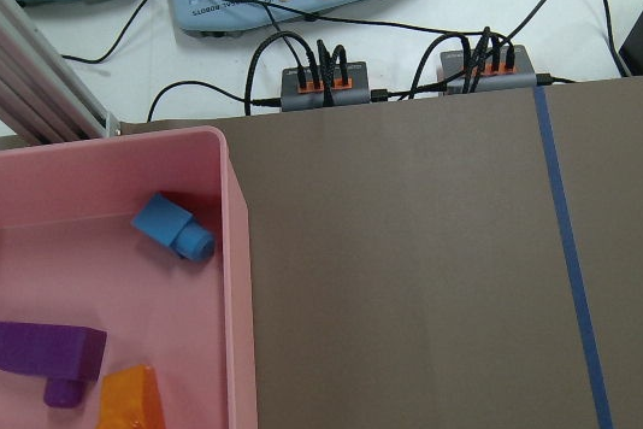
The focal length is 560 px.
1. Which is horizontally closer to the right edge of the image, the purple sloped block at (57, 353) or the small blue block at (166, 222)?
the small blue block
2. On a slide of this picture viewed from its printed side, which way from the purple sloped block at (57, 353) is the small blue block at (166, 222), right or left?
right
